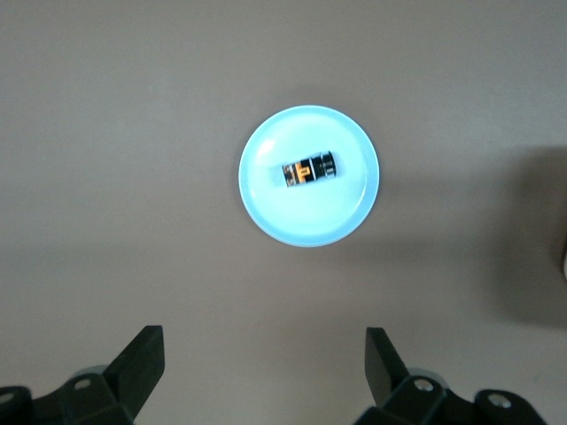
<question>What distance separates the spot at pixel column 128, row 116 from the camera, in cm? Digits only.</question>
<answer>46.4</answer>
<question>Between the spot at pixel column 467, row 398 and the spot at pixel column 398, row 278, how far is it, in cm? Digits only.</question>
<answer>21.6</answer>
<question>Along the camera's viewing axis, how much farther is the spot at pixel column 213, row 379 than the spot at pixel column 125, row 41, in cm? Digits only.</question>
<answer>7.9</answer>
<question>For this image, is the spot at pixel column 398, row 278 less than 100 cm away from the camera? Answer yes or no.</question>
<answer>Yes</answer>
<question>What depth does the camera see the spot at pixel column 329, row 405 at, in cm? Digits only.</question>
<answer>53.0</answer>
